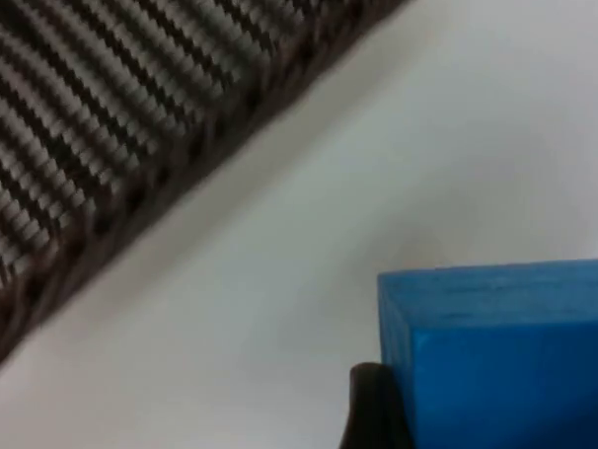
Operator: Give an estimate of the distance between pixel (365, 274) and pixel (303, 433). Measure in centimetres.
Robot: 10.4 centimetres
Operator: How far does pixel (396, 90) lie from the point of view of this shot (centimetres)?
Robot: 42.7 centimetres
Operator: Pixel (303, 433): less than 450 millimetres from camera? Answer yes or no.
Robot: Yes
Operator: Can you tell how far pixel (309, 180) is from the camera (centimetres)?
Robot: 40.1 centimetres
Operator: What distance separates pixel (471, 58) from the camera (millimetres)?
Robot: 439 millimetres
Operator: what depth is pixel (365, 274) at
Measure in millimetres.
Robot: 380 millimetres
